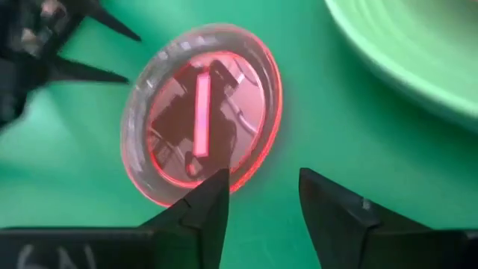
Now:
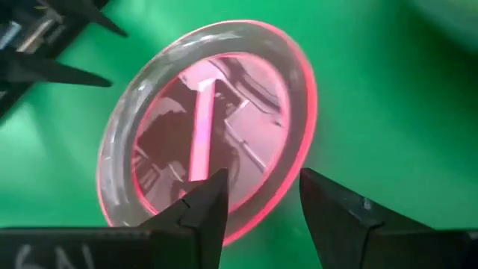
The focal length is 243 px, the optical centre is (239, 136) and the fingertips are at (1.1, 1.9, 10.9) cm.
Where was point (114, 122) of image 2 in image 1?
[129, 111]
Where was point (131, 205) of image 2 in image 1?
[155, 174]
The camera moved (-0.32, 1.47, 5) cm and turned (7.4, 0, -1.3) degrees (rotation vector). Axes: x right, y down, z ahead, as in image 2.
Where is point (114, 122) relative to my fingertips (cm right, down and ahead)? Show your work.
Same point in image 1: (129, 111)
Lens distortion: small
Corrected for the turn = (129, 111) rotated by (-7.4, 0, 1.3) degrees = (130, 140)
Disparity in y = 140 - 122 = 18 px
Pixels from centre = 140 - 136 = 4 px
Depth = (focal length * move down - pixels from centre * move ahead) / disparity = (243 * 1.47 - 4 * 5) / 18 = (357.21 - 20) / 18 = 337.21 / 18 = 18.7 cm
Right of the camera = (x - centre x) * depth / focal length = (114 - 239) * 18.7 / 243 = -9.6 cm
Down from the camera = (y - centre y) * depth / focal length = (122 - 136) * 18.7 / 243 = -1.1 cm
From the fingertips = (right, down, depth) - fingertips = (-9.6, -1.1, 18.7) - (1.1, 1.9, 10.9) = (-10.7, -3.0, 7.8) cm
Is that point where the fingertips would close? no
